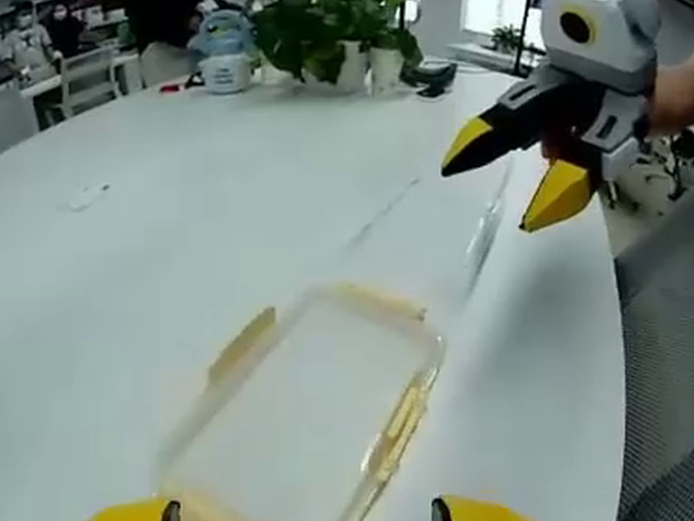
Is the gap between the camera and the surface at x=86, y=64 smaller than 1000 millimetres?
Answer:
No.
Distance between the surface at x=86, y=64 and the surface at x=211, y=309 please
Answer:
About 3142 millimetres.
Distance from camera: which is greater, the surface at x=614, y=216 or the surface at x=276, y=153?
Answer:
The surface at x=614, y=216.
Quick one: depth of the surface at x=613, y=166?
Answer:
About 193 millimetres.
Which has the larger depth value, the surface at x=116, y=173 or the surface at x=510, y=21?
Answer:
The surface at x=510, y=21.
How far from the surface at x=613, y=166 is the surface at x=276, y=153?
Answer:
About 418 millimetres.
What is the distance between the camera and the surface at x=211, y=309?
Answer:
About 268 millimetres.
